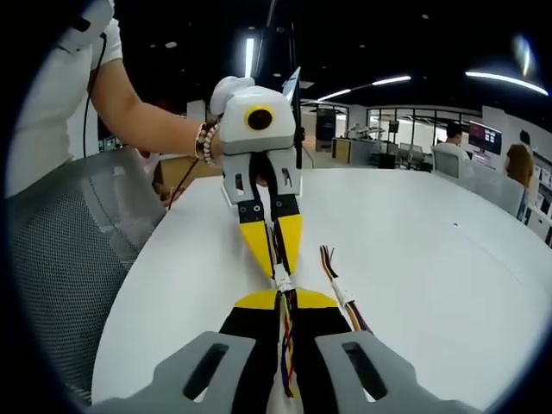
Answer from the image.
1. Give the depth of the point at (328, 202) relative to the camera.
Approximately 374 mm.
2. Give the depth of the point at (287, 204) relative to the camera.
Approximately 162 mm.
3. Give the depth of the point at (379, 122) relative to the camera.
Approximately 5160 mm.
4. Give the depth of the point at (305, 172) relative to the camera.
Approximately 623 mm.
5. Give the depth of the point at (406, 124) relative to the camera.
Approximately 4653 mm.
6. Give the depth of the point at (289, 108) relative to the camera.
Approximately 155 mm.
